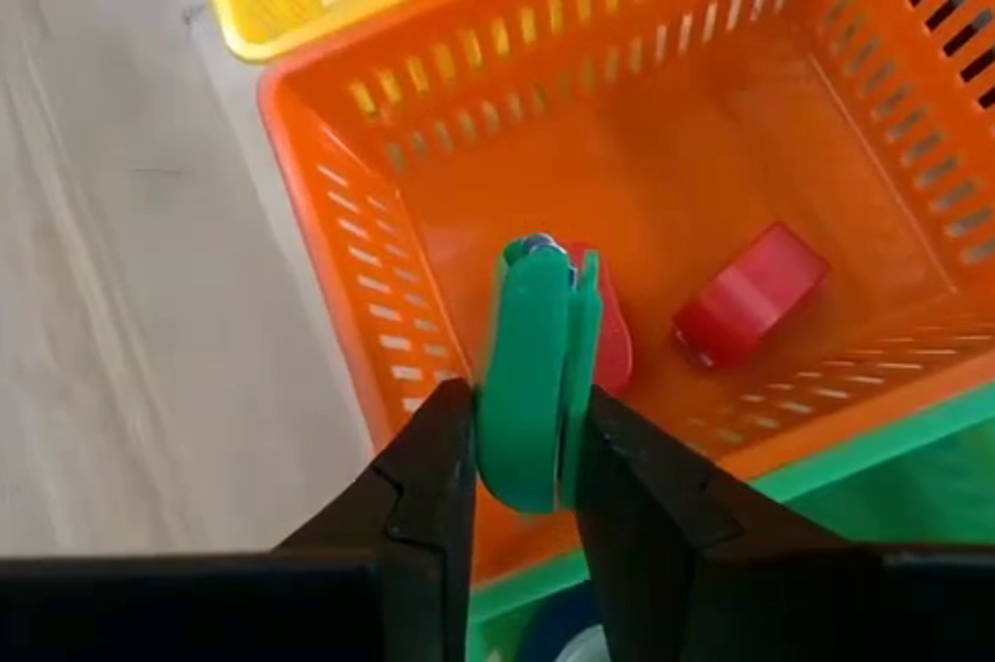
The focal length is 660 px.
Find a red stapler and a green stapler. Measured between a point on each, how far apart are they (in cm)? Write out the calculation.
Red stapler: at (746, 295), depth ≈ 15.1 cm
Green stapler: at (530, 368), depth ≈ 8.9 cm
Difference across the image ≈ 5.7 cm
Depth difference = 15.1 - 8.9 = 6.2 cm
Straight-line distance = √(difference across the image² + depth difference²) = √(5.7² + 6.2²) = 8.4 cm
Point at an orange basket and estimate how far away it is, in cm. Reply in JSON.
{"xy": [863, 170], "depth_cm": 17.3}
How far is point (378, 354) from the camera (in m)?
0.13
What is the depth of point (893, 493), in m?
0.15
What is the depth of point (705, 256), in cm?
17.5
